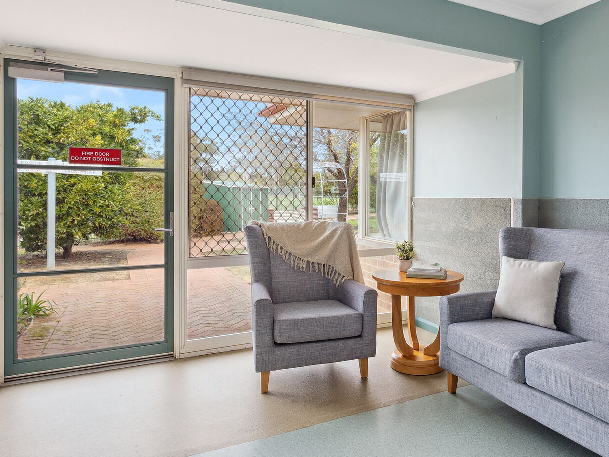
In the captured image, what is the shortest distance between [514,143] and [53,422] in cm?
350

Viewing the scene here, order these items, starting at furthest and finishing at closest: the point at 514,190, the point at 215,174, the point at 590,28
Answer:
the point at 215,174 → the point at 514,190 → the point at 590,28

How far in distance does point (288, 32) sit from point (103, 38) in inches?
48.5

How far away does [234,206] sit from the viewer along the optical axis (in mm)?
4165

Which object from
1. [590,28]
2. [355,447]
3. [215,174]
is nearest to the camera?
[355,447]

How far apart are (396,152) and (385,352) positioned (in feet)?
6.80

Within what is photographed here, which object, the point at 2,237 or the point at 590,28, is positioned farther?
the point at 2,237

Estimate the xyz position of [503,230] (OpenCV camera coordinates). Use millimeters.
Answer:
(1372, 13, 3068)

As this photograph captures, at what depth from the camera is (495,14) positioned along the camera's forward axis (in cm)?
312

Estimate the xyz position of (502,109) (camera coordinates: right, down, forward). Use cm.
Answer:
(159, -95, 353)

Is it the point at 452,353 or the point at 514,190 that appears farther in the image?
the point at 514,190

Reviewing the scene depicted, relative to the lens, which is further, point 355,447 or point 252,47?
point 252,47

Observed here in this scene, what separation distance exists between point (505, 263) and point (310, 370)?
1.60m

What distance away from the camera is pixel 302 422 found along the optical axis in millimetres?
2708

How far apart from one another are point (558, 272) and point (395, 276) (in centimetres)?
112

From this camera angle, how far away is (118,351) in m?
3.85

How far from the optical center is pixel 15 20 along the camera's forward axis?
2983 mm

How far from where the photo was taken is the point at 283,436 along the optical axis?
2.57 meters

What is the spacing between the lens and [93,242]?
3830 mm

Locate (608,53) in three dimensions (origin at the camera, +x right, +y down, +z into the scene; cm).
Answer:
(197, -113, 274)

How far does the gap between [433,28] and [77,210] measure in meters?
2.89

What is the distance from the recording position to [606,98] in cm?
277

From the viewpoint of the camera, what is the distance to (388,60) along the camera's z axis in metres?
3.47
